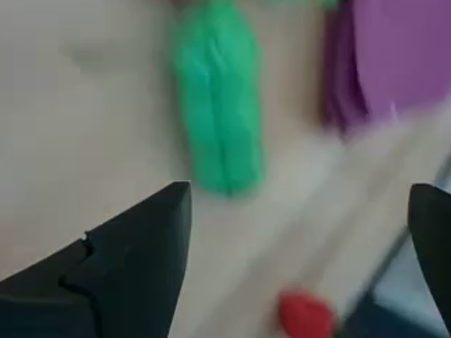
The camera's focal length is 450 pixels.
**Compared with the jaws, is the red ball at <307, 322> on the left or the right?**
right

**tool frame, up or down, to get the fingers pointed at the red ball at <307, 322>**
down

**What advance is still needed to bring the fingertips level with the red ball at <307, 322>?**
118 mm

